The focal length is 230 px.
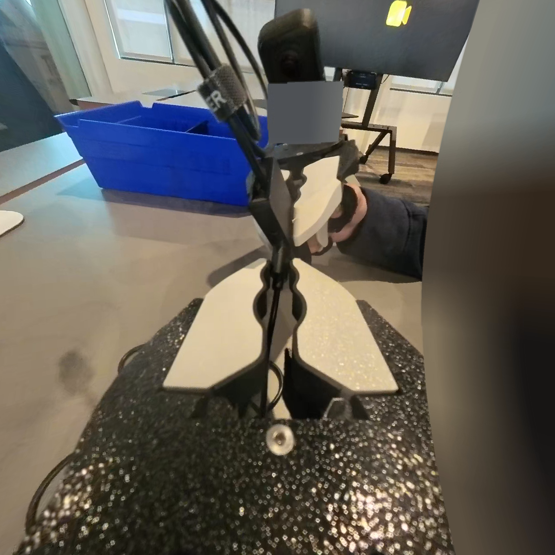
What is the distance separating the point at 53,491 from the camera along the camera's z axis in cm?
12.7

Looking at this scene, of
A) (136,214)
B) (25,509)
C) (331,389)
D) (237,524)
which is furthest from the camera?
(136,214)

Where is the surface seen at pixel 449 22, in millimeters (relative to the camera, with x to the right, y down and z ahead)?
(1427, -2110, 1926)

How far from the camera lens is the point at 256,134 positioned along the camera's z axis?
0.324ft

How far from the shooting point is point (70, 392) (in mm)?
164

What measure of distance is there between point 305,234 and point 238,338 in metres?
0.08

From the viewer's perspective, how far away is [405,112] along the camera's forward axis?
325.1cm

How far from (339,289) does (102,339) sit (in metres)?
0.20

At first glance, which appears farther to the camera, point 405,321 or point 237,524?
point 405,321

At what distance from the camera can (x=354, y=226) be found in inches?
10.53

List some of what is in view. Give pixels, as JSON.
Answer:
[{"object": "thin black cable", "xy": [271, 324]}]

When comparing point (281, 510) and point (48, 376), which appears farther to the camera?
point (48, 376)

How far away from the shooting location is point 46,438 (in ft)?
0.47

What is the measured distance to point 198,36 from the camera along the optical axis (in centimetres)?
7.3

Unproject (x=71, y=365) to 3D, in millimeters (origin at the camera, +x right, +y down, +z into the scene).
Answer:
(-157, 67, 178)

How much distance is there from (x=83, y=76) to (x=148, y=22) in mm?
1091

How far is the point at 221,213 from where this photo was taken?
37.3 centimetres

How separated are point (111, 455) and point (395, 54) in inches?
120.21
